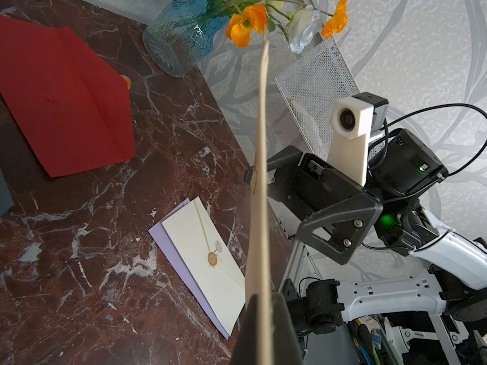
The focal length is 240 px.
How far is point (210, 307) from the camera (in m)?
0.41
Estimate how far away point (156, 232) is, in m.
0.39
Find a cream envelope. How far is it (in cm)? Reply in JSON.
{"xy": [219, 280], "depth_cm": 45.3}
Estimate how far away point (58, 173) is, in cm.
30.0
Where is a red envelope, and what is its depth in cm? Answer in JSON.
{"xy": [65, 95], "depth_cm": 35.0}
